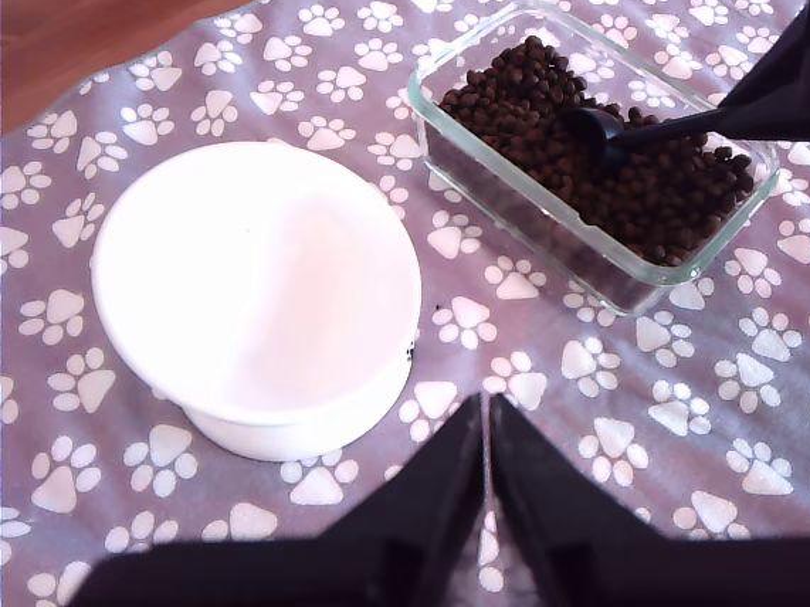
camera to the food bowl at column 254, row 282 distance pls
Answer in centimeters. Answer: approximately 30.1 centimetres
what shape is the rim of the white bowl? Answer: round
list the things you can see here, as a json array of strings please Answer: ["white bowl", "glass container", "brown pellets", "black scoop-like tool", "paw print cloth", "black gripper fingers", "reddish-brown surface"]
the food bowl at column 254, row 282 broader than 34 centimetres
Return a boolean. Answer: false
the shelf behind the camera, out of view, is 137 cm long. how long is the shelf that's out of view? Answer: 137 cm
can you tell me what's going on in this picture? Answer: a white bowl and a clear glass container full of small brown pellets sit on a purplish cloth with white paw prints. a black scoop-like tool is resting in the pellets, and dark gripper fingers show at the bottom edge. a bit of reddish-brown surface shows in the top left corner.
